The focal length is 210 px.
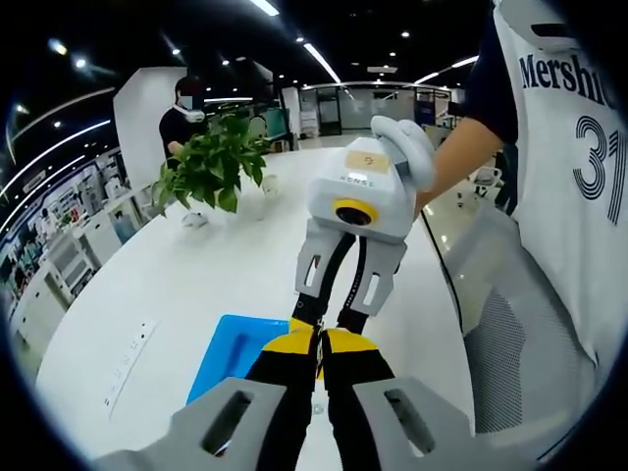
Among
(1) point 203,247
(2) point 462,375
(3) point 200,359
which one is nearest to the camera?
(2) point 462,375

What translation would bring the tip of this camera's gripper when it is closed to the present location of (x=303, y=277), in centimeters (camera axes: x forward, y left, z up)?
(5.3, 1.5, 2.5)

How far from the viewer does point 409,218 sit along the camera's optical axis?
0.124 m

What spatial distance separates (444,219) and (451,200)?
0.549 meters

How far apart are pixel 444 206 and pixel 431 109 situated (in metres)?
4.577

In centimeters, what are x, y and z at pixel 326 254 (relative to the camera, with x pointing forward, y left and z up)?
(17.0, -0.7, -1.5)

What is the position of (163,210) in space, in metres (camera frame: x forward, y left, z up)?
(0.468, 0.440, 0.074)

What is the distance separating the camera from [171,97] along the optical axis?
210.6 centimetres

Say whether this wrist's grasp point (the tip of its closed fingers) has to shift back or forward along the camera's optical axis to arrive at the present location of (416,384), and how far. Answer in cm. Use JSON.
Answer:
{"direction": "back", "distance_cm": 6.4}

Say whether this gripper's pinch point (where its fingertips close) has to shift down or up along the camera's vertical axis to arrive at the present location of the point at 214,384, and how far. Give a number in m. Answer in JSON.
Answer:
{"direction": "down", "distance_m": 0.150}

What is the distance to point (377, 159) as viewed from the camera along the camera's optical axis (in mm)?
113

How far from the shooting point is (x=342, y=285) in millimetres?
381

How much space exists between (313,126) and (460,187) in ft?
16.108

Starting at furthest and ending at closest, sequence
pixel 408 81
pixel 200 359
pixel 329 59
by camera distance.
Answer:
pixel 408 81 > pixel 329 59 > pixel 200 359

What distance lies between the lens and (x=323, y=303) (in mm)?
161

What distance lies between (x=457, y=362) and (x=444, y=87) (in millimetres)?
6892

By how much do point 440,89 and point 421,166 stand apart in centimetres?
684.2

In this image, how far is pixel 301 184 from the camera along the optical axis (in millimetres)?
865

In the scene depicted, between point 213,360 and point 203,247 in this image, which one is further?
point 203,247

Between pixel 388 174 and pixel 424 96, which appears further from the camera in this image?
pixel 424 96

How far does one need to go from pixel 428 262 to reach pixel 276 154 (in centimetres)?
153.0

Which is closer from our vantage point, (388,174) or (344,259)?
(388,174)

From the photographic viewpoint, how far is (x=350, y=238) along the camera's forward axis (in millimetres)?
179

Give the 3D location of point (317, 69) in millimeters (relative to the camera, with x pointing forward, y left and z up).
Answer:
(4123, 9, 4382)

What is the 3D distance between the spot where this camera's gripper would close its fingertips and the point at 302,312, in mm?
46

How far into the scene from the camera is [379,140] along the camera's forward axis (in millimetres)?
122

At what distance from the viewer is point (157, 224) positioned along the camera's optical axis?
758 millimetres
